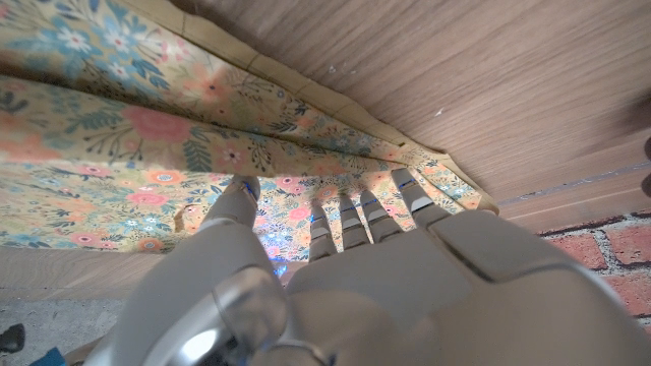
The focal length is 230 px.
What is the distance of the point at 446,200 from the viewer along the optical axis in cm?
21.3

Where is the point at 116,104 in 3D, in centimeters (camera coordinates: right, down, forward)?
(-8.1, -3.1, 9.0)

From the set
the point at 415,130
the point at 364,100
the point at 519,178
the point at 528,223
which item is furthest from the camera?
the point at 528,223

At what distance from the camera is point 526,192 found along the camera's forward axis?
260 mm

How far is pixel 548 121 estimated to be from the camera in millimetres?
152

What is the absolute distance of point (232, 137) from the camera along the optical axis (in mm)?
108

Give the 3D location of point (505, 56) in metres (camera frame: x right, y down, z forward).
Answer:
(0.086, -0.057, 0.106)

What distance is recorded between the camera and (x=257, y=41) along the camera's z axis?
0.292 ft

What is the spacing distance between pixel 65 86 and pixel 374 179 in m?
0.156

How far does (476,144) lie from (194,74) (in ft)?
0.597

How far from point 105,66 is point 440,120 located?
0.164 metres

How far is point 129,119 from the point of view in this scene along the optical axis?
91 mm

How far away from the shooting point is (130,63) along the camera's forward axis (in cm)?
8.4

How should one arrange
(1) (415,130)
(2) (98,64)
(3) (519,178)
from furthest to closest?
(3) (519,178)
(1) (415,130)
(2) (98,64)

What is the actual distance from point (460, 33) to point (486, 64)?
26 mm

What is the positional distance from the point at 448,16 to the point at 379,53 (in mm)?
27

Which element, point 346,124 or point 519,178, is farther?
point 519,178

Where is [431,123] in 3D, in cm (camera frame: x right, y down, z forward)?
(6.9, -3.7, 14.1)

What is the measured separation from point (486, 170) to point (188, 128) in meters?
0.233

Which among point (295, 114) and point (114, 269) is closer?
point (295, 114)

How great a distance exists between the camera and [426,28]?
3.60 inches

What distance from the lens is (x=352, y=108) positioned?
0.121 metres
